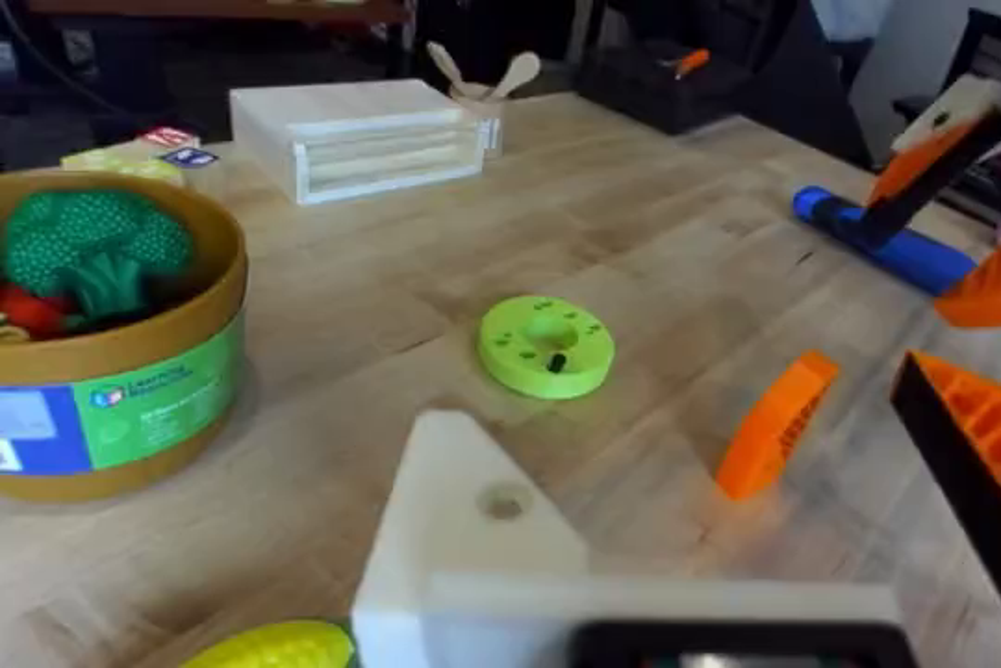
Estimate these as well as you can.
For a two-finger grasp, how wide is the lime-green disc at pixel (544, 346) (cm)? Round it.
~9 centimeters
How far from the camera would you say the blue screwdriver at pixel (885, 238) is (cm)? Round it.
~40 centimeters
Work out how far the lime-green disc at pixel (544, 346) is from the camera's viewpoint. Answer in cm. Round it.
~46 centimeters
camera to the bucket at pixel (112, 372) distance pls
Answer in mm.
~265 millimeters
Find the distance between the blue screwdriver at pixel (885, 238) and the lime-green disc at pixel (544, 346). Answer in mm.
~226 millimeters
